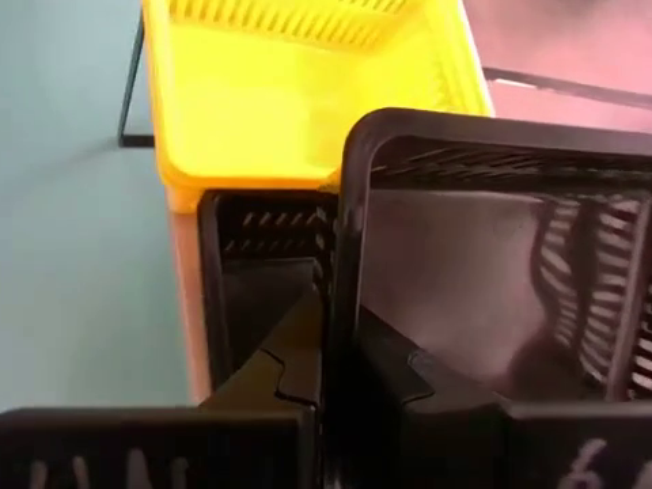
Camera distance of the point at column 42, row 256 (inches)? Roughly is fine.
11 in
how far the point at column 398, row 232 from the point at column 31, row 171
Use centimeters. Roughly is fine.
28 cm
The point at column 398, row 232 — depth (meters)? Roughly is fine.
0.14 m
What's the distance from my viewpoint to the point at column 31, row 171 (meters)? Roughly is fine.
0.29 m
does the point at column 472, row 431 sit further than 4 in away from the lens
no
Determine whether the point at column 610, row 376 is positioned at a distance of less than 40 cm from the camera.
yes
